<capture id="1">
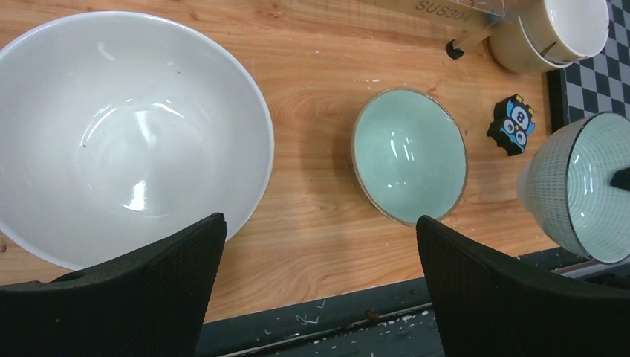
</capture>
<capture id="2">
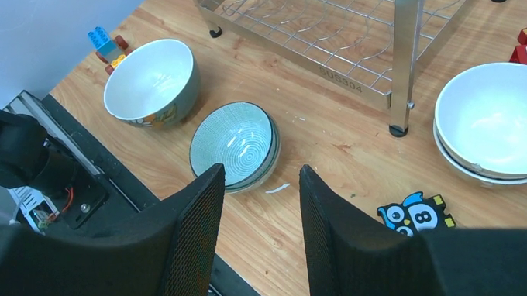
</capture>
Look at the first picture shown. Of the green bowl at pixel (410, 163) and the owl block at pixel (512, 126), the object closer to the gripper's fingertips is the green bowl.
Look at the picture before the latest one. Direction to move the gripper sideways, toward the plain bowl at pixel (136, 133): left.
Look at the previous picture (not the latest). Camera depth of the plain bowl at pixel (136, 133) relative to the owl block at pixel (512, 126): closer.
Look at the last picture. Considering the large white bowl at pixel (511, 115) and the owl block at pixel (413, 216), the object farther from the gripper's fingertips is the large white bowl.
